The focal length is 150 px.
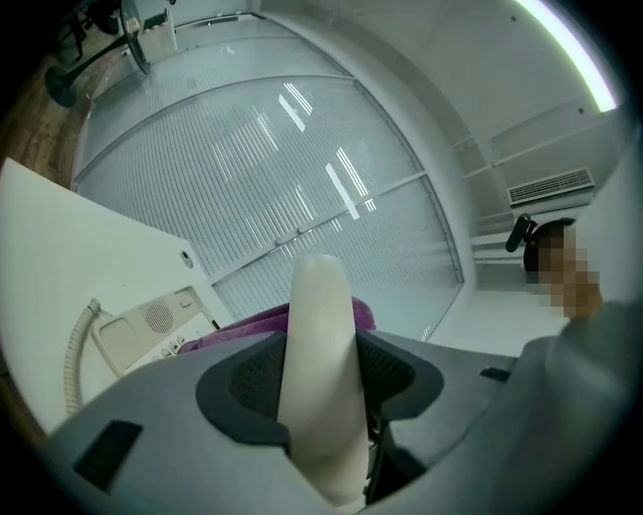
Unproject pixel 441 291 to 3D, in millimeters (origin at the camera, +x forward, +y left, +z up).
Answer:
(1043, -998, -282)

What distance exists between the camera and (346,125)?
819mm

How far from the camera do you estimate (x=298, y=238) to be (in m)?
0.675

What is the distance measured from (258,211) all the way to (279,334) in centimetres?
62.9

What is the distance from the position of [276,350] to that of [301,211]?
2.153ft

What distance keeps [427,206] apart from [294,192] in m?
1.051

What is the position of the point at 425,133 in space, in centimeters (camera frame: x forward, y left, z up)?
(114.4, -110.9, 130.6)

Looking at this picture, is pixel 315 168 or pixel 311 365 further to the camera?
pixel 315 168

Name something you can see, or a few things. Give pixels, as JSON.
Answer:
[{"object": "cream handset", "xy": [125, 338]}]

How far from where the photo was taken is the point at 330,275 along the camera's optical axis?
108 millimetres

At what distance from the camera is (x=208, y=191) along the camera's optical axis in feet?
1.785

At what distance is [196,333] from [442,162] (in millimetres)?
2114

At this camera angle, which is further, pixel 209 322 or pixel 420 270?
pixel 420 270

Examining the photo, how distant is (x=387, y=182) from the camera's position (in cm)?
88.2

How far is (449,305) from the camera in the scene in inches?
42.89

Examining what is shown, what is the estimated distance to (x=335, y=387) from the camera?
69 millimetres

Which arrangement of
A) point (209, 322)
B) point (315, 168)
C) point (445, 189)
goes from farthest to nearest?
point (445, 189) → point (315, 168) → point (209, 322)

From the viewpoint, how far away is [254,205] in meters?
0.610
